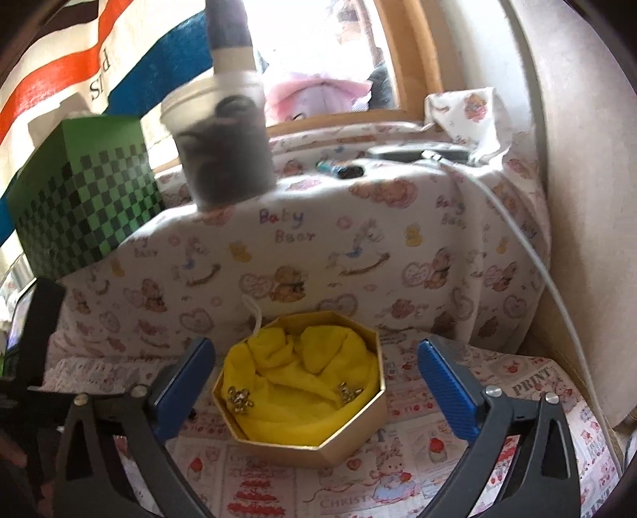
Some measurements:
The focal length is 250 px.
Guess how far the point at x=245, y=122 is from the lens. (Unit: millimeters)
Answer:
156 millimeters
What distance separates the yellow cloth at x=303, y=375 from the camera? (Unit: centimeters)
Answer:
17.9 centimeters
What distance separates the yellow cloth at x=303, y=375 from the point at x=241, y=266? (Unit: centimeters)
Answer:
9.8 centimeters
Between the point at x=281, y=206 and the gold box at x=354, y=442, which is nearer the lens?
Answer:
The gold box at x=354, y=442
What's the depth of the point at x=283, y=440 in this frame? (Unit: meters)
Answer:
0.120 meters
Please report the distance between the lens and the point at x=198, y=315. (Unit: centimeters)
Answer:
20.5 centimeters
